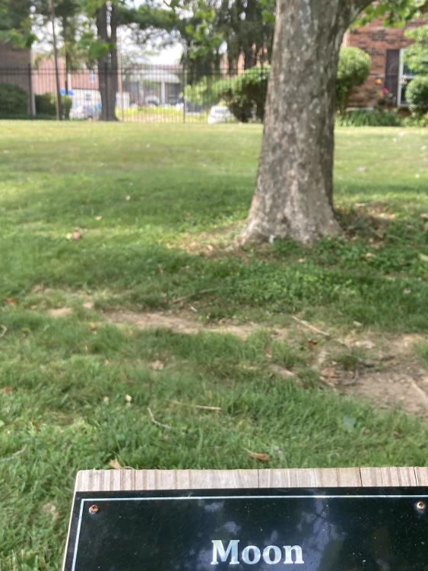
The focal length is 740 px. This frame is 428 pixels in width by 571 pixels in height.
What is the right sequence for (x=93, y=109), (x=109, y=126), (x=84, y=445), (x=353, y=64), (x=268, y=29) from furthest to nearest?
(x=93, y=109) → (x=268, y=29) → (x=353, y=64) → (x=109, y=126) → (x=84, y=445)

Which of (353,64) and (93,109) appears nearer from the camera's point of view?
(353,64)

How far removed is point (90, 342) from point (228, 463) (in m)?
1.53

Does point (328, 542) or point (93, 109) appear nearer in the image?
point (328, 542)

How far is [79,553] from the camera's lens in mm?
1487

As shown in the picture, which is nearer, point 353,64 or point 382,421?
point 382,421

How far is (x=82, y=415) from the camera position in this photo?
3.10m

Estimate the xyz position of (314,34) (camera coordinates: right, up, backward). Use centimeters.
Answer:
(77, 190, -572)

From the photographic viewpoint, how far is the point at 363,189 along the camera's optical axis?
8245mm

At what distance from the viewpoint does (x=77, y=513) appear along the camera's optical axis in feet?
5.03

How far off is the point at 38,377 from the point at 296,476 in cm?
217

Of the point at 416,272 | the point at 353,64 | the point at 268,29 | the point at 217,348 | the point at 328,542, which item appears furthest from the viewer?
the point at 268,29

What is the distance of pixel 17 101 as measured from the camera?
2879cm

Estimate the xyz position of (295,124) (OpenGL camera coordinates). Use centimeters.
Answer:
(64, 126, -587)

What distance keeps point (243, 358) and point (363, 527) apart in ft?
7.68

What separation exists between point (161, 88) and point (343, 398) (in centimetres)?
5032

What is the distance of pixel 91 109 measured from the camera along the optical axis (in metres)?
42.4

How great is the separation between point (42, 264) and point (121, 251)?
656mm

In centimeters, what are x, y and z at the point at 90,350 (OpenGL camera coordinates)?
(-64, -34, -388)

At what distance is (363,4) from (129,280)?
9.77 ft

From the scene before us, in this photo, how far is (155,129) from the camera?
16689mm

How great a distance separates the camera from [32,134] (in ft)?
47.7

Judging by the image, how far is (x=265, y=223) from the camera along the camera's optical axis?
601cm
